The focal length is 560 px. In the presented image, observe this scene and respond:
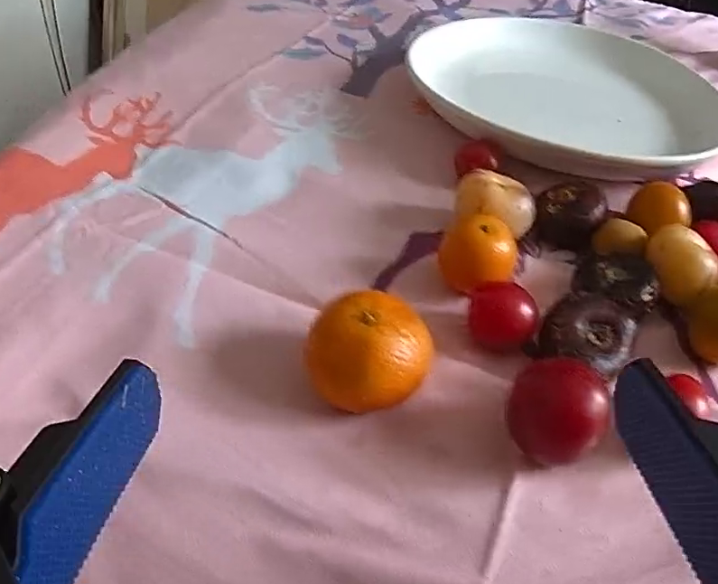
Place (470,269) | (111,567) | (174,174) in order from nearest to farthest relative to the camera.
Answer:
(111,567)
(470,269)
(174,174)

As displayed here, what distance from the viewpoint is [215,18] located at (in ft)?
1.657

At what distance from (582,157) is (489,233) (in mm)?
92

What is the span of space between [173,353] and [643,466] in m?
0.184

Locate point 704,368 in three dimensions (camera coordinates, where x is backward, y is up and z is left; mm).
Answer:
(-220, -41, -158)

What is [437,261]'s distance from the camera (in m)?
0.251

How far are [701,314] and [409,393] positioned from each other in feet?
0.448

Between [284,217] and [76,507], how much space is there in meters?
0.228

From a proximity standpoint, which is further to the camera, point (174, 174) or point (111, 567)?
point (174, 174)

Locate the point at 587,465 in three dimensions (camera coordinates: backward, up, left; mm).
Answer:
(-191, -68, -85)

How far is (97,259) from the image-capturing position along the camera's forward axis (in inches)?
10.15

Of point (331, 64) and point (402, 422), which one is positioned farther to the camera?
point (331, 64)

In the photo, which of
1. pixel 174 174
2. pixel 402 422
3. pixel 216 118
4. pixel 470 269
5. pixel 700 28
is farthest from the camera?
pixel 700 28

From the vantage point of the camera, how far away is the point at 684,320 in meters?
0.236

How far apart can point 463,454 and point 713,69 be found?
1.787 feet

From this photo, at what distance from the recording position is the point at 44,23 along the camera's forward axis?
45.23 inches

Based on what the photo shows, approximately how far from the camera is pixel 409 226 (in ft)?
0.953

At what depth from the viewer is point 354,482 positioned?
7.45 inches

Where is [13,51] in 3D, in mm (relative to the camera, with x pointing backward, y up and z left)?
(-1082, 554, 867)

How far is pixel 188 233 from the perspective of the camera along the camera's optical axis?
27.8cm

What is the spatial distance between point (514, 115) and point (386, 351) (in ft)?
0.834

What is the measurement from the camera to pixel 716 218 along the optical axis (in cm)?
25.9

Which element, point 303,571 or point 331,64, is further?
point 331,64
